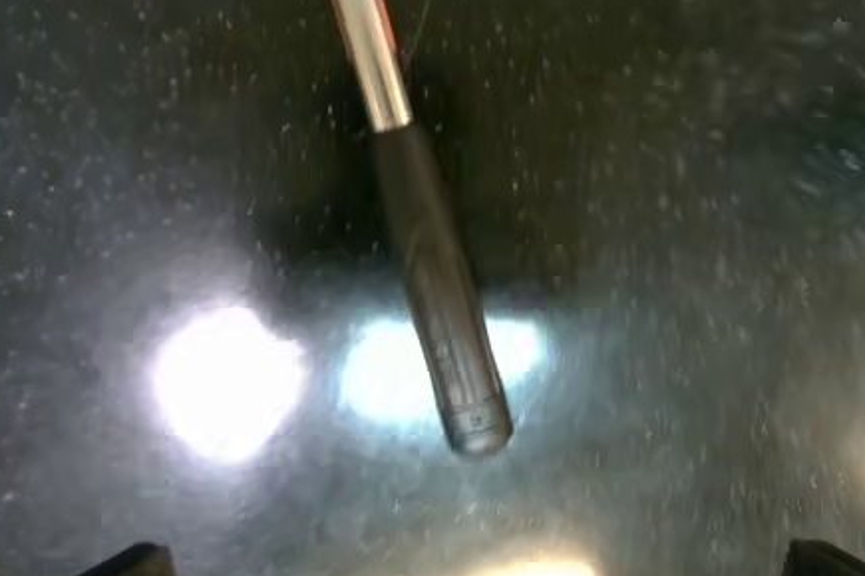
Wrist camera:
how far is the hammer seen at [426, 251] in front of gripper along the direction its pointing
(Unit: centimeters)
7.2

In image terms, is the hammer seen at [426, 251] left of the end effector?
Yes.

